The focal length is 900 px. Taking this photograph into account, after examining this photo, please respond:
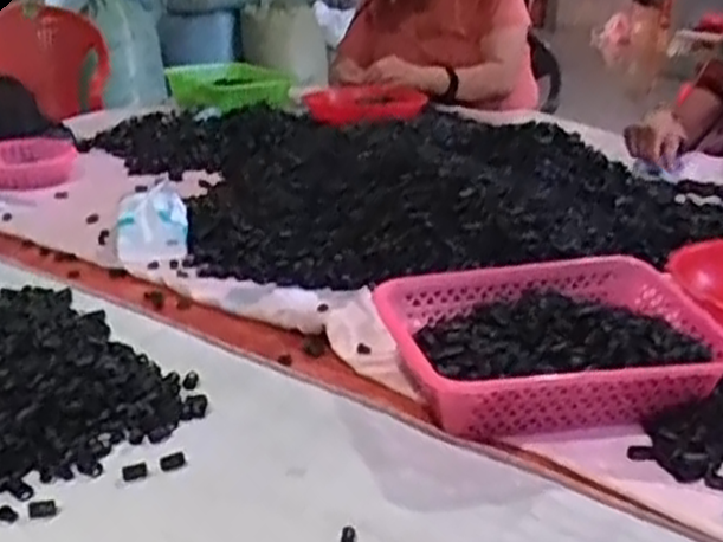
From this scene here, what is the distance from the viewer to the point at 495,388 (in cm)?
74.0

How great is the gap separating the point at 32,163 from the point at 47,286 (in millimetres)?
428

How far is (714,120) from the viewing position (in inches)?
65.76

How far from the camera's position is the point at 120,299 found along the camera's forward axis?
3.312 feet

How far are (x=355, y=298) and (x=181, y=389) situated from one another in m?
0.246

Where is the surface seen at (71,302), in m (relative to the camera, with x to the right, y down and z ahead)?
(-0.324, 0.035, 1.012)

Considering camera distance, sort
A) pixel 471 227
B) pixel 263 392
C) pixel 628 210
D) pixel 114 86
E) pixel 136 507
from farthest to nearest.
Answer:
pixel 114 86, pixel 628 210, pixel 471 227, pixel 263 392, pixel 136 507

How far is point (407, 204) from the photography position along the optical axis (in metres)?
1.126

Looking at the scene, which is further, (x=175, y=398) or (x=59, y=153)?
(x=59, y=153)

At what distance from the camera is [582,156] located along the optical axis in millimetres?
1293

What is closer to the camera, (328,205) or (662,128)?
(328,205)

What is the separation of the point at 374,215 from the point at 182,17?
74.52 inches

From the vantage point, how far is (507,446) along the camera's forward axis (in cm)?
76.2

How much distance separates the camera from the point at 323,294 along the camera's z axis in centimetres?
102.3

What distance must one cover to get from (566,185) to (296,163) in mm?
393

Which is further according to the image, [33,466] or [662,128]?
[662,128]

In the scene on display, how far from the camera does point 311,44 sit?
2.843 m

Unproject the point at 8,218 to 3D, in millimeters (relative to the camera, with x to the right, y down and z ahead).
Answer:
(-485, -72, 1250)

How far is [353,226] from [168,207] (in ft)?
0.768

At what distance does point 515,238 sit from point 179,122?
819 millimetres

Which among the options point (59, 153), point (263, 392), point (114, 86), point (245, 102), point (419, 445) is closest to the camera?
point (419, 445)

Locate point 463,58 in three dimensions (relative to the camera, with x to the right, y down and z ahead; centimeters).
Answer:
(20.6, -43.1, 182.1)

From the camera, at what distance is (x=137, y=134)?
1.597 metres
